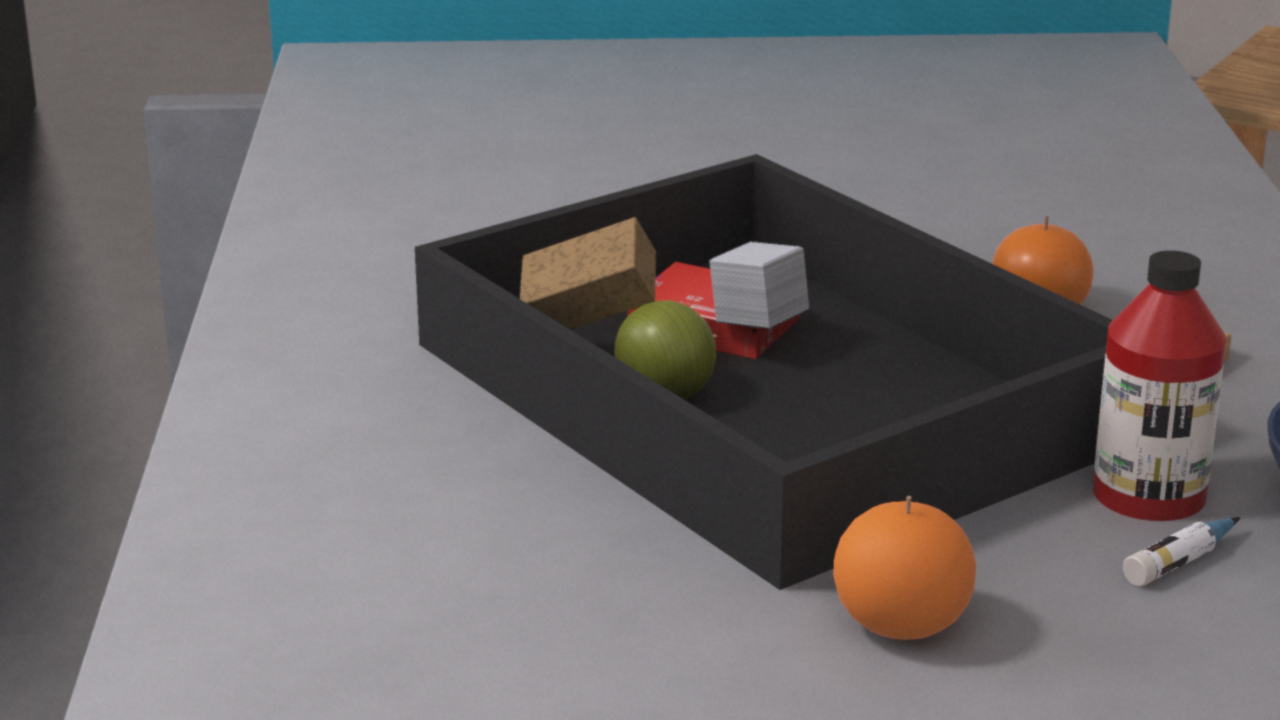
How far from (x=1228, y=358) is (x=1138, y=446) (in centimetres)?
24.6

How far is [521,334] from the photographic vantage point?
1.480m

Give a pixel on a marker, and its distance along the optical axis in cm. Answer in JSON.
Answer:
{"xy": [1175, 551], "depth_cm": 132.0}

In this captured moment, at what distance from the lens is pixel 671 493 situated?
1380mm

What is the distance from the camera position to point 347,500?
1406 mm

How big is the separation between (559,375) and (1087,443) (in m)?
0.335

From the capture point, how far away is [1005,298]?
4.999 ft

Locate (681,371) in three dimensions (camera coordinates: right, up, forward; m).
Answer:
(0.027, -0.007, 1.477)

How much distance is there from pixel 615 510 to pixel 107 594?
30.5 cm

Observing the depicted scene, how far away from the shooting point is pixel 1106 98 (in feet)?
6.755

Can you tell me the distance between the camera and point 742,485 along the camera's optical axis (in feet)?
4.314

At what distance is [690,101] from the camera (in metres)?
2.053

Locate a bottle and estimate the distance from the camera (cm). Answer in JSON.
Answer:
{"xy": [1160, 397], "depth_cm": 134.6}

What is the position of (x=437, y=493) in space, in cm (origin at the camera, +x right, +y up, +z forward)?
(-12.5, -8.2, 141.3)

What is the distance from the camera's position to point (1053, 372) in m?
1.395

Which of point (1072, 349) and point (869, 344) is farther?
point (869, 344)

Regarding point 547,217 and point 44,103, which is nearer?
point 547,217

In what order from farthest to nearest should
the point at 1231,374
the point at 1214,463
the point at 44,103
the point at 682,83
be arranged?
the point at 44,103, the point at 682,83, the point at 1231,374, the point at 1214,463

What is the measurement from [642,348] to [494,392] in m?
0.116
